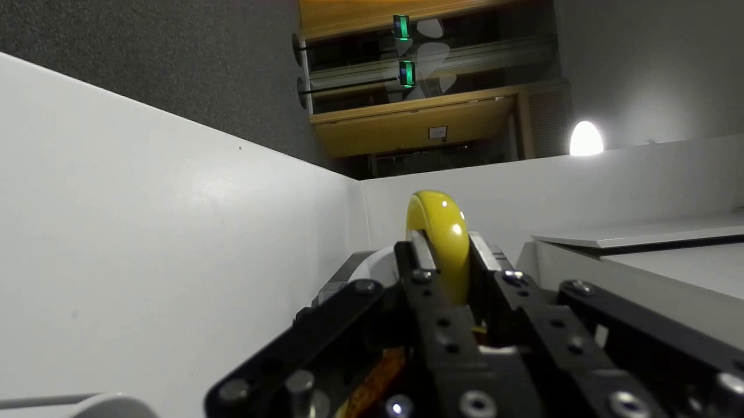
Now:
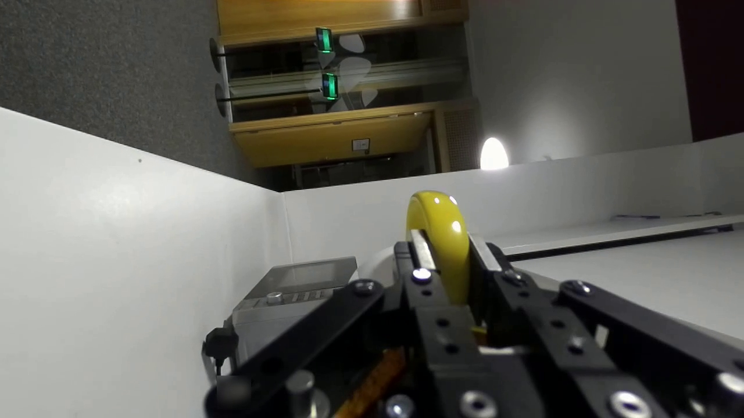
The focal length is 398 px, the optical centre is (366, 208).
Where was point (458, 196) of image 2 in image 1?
[546, 184]
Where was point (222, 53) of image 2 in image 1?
[303, 47]
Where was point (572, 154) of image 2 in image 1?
[681, 137]
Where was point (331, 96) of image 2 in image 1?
[408, 84]
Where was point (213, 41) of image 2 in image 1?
[295, 36]
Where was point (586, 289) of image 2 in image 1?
on the gripper
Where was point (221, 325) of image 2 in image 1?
[309, 304]
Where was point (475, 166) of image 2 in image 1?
[563, 152]
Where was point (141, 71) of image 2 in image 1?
[232, 69]
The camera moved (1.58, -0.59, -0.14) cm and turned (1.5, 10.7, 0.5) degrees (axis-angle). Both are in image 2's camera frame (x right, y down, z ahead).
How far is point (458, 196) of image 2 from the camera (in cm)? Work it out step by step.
In image 1: (546, 184)
Lens distortion: small
Without the rotation = (546, 184) rotated by (-1.5, -10.7, -0.5) degrees = (462, 194)
Shift in x = 462 - 458 = 4 px, too small to triangulate
Depth ≈ 160.8 cm
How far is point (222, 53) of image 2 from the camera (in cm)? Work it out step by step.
In image 1: (303, 47)
Lens distortion: small
Without the rotation = (303, 47) rotated by (-1.5, -10.7, -0.5) degrees = (223, 52)
Shift in x = 223 - 222 = 1 px, too small to triangulate
Depth ≈ 406.1 cm
